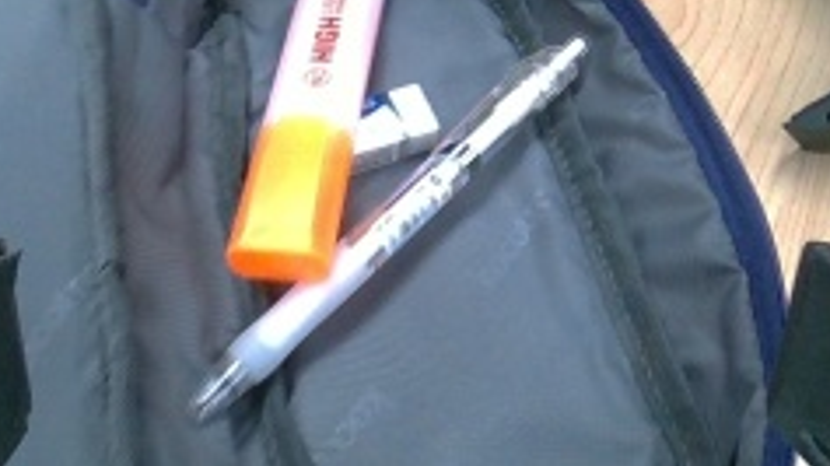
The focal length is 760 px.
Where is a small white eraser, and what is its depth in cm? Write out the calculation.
Location: (400, 124)
Opposite edges: (380, 106), (402, 158)
Size in the image = sqrt((402 - 380)^2 + (158 - 106)^2) = 56 px
Real size: about 1.6 cm
Depth = focal length * real size / size in the image = 760 * 1.6 / 56 = 21.7 cm
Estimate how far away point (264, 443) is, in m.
0.183
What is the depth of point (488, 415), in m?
0.184
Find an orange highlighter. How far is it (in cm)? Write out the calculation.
Location: (309, 120)
Opposite edges: (266, 104), (355, 123)
Size in the image = sqrt((355 - 266)^2 + (123 - 104)^2) = 91 px
Real size: about 2.4 cm
Depth = focal length * real size / size in the image = 760 * 2.4 / 91 = 20.0 cm
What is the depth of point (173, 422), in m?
0.170
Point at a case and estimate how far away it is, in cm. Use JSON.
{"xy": [485, 453], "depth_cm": 17.9}
